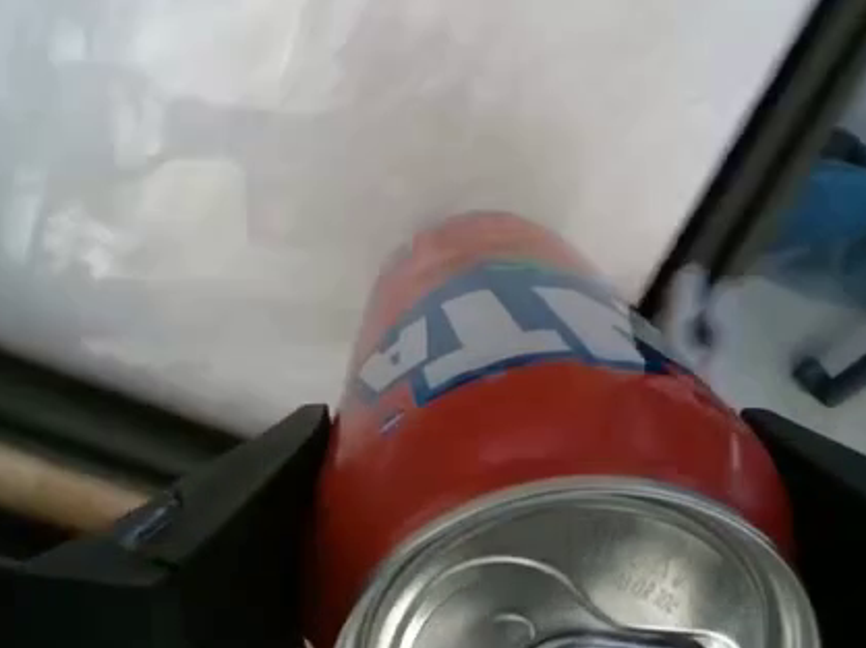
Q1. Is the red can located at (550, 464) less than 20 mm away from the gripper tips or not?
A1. no

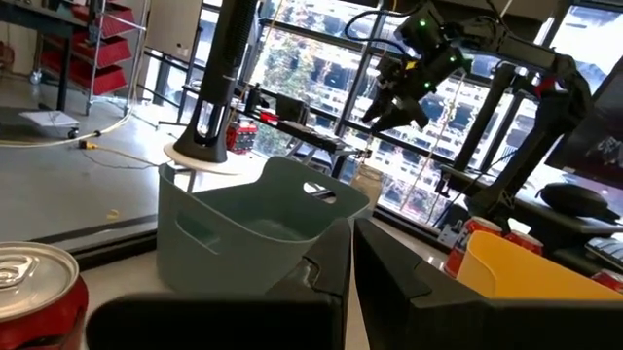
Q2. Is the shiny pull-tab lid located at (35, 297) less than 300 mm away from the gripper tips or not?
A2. yes

